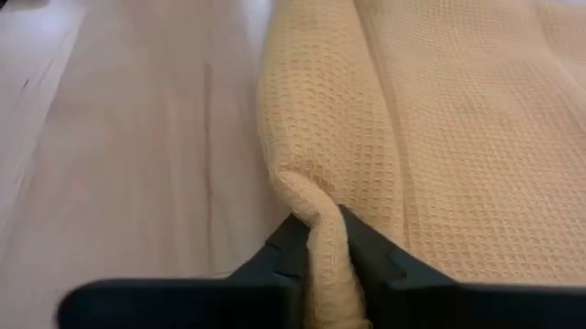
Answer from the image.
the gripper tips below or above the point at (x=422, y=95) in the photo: below
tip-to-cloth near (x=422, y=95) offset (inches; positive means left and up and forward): (-2.4, 1.4, 2.8)
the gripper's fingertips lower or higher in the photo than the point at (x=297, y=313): higher
